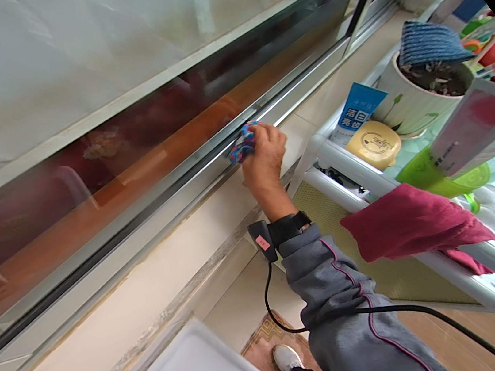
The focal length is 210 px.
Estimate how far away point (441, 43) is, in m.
0.344
